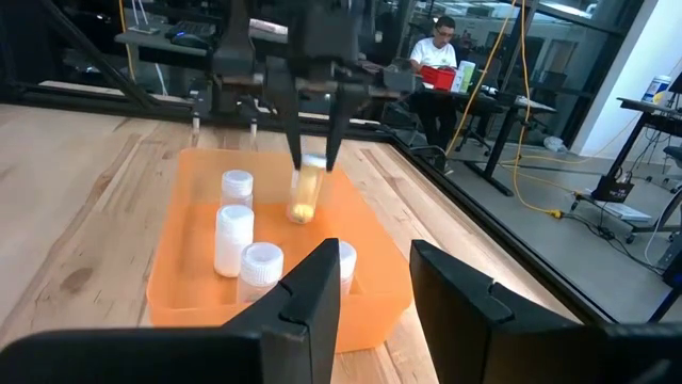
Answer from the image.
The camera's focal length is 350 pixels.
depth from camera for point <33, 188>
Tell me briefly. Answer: About 37.6 cm from the camera.
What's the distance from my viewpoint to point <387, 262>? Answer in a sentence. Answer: The depth is 31.3 cm.
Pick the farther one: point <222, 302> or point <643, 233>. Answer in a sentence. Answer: Point <643, 233> is farther.
